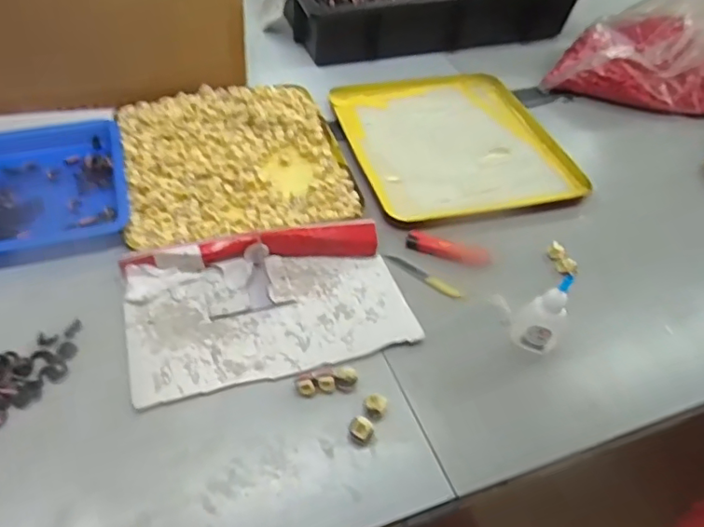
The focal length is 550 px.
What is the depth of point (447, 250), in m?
0.521
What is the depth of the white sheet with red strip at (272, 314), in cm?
47.0
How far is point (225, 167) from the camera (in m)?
0.582
